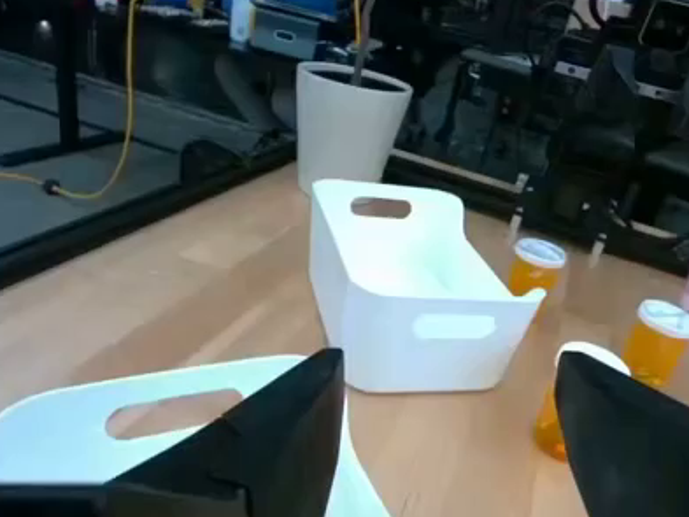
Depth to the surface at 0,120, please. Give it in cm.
316.1cm

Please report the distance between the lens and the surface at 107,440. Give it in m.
0.243m

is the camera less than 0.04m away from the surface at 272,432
no

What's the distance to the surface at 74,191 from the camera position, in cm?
250.7cm

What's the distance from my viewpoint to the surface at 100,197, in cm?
251.0cm

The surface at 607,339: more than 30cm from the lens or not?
yes

